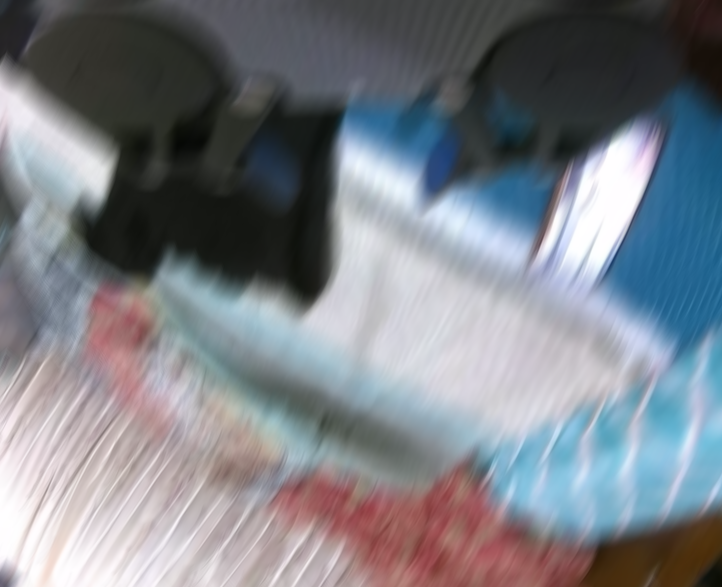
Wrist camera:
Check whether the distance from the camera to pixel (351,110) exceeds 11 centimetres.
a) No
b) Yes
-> b)
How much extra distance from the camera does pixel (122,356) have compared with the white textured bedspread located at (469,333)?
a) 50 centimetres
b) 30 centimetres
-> b)
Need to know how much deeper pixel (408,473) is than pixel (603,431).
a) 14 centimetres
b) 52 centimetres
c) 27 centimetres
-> c)
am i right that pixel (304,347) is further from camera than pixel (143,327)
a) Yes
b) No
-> b)
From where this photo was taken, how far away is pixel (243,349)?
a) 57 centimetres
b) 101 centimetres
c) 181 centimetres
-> a)
